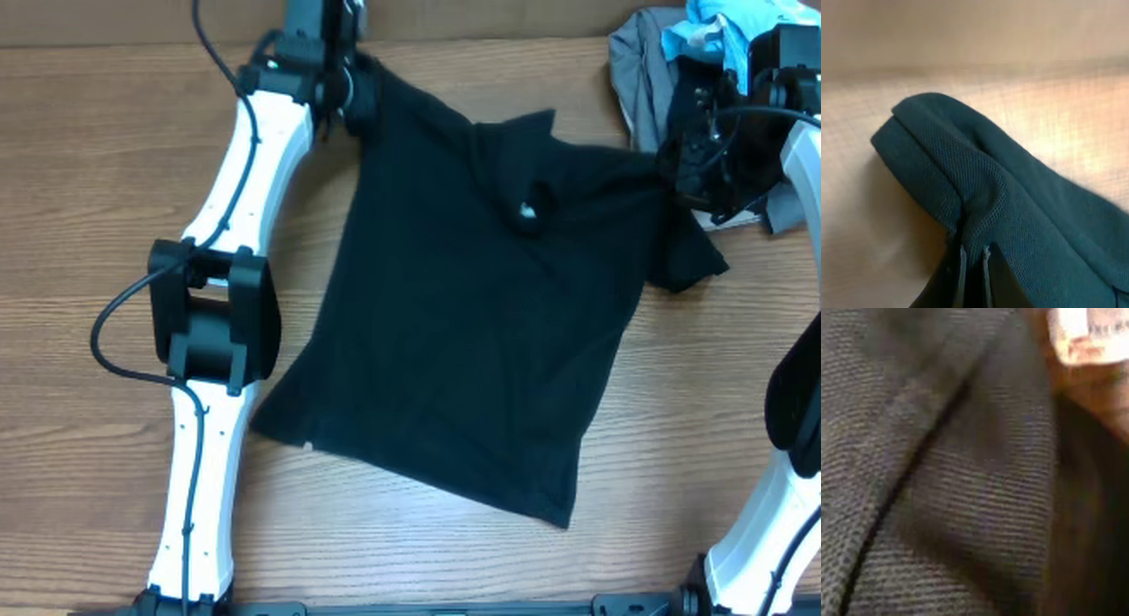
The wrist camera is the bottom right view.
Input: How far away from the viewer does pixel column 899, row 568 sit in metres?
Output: 0.093
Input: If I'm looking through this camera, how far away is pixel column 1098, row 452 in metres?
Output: 0.185
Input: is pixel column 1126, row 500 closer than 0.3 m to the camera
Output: yes
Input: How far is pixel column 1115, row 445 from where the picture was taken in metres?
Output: 0.188
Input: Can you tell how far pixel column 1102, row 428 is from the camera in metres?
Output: 0.190
